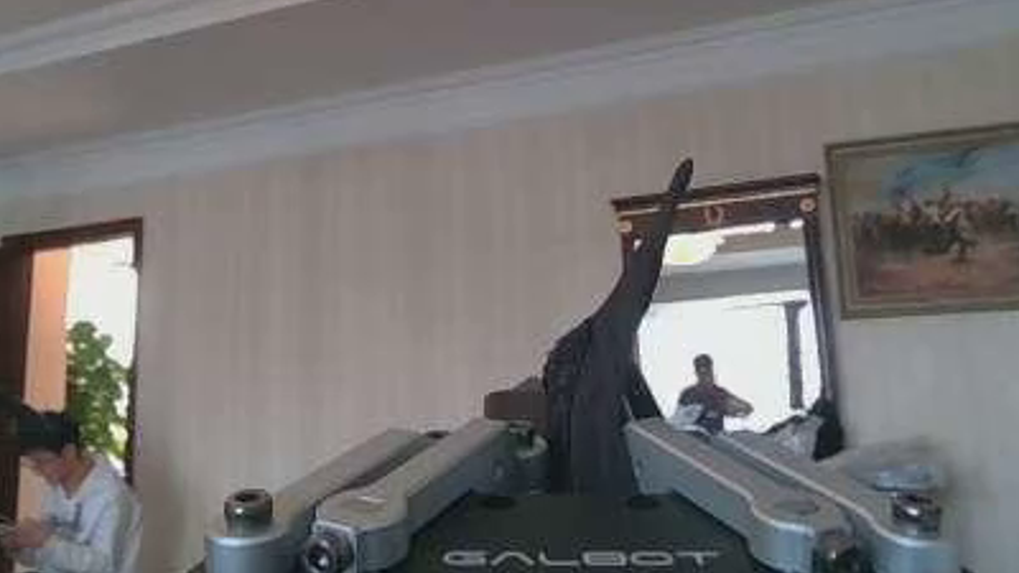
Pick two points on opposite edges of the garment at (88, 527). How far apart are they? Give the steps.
True span ~ 41.9 cm
Opposite edges: (44, 499), (137, 557)
Span in the image = sqrt((137 - 44)**2 + (557 - 499)**2) = 110 px
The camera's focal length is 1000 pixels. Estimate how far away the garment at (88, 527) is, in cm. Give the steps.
Depth = focal length * true span / span in the image = 1000 * 41.9 / 110 = 380.9 cm
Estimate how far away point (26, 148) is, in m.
4.99
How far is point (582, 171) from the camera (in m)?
3.92
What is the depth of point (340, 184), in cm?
438.5
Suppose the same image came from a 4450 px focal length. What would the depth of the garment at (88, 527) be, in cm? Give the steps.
Depth = focal length * true span / span in the image = 4450 * 41.9 / 110 = 1695.0 cm
